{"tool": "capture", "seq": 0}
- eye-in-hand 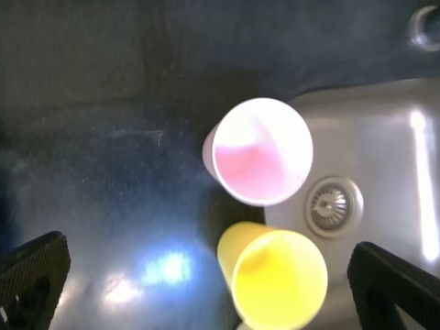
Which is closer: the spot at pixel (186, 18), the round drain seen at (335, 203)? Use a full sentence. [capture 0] Between the spot at pixel (186, 18) and the round drain seen at (335, 203), the lens is nearest to the spot at pixel (186, 18).
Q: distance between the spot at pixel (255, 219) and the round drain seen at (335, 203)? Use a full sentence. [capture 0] As the crow flies, the spot at pixel (255, 219) to the round drain seen at (335, 203) is 10 cm.
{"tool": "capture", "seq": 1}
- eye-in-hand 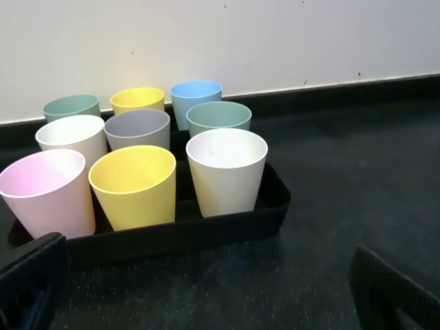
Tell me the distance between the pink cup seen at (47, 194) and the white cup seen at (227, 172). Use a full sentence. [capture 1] Going straight from the pink cup seen at (47, 194) to the white cup seen at (227, 172) covers 14 cm.
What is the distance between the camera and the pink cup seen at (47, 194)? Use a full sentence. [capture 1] The pink cup seen at (47, 194) is at a depth of 22 cm.
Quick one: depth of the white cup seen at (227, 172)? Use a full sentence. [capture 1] The white cup seen at (227, 172) has a depth from the camera of 25 cm.
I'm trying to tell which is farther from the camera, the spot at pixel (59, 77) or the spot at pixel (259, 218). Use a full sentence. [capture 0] Looking at the spot at pixel (59, 77) and the spot at pixel (259, 218), the one further back is the spot at pixel (259, 218).
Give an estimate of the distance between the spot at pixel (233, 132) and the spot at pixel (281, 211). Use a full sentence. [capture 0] The segment joining the spot at pixel (233, 132) and the spot at pixel (281, 211) has a length of 10 cm.
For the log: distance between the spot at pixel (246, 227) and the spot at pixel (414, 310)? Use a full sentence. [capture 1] The 3D distance between the spot at pixel (246, 227) and the spot at pixel (414, 310) comes to 22 cm.
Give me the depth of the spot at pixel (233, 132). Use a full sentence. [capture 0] From where the picture was taken, the spot at pixel (233, 132) is about 30 cm away.
